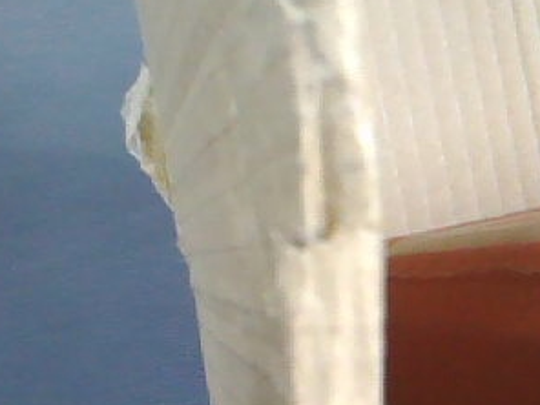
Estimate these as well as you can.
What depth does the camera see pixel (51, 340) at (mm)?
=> roughly 540 mm
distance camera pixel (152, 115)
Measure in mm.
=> roughly 185 mm
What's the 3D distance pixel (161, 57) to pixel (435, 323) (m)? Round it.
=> roughly 0.07 m
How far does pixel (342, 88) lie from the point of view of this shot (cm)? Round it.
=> roughly 9 cm
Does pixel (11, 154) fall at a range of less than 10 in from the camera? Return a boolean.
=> false
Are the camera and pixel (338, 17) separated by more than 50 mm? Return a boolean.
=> true
